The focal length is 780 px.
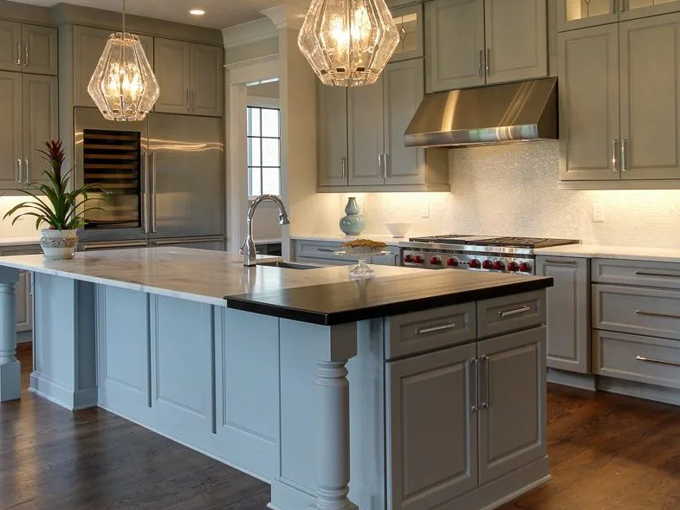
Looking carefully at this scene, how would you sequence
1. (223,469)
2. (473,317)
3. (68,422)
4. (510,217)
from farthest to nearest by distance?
(510,217) → (68,422) → (223,469) → (473,317)

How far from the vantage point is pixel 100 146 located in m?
6.44

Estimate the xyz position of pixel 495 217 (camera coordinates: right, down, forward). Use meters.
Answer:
(1.13, -0.27, 5.74)

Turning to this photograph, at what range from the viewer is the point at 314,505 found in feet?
7.94

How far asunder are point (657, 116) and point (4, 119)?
4695 millimetres

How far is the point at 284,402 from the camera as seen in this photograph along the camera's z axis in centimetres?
288

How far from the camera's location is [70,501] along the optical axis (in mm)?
2954

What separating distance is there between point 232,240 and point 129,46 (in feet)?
11.2

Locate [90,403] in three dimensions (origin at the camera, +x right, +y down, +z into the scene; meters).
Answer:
(-1.39, 0.83, 4.28)

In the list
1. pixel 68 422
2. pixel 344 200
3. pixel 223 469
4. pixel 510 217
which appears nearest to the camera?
pixel 223 469

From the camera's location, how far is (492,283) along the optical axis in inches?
117

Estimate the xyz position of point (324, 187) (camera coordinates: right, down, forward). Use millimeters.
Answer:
(-132, -565, 6534)

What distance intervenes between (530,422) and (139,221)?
447 cm

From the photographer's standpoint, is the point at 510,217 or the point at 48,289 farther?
the point at 510,217

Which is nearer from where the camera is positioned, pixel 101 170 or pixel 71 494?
pixel 71 494

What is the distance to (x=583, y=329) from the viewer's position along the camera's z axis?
4651 mm

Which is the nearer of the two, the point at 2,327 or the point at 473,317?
the point at 473,317

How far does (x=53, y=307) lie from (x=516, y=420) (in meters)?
2.72

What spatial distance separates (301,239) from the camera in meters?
6.38

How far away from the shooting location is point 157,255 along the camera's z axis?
4527 millimetres

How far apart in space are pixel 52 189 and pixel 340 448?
276 cm

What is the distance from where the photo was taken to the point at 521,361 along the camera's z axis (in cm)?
304

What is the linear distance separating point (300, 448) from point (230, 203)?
4724 millimetres
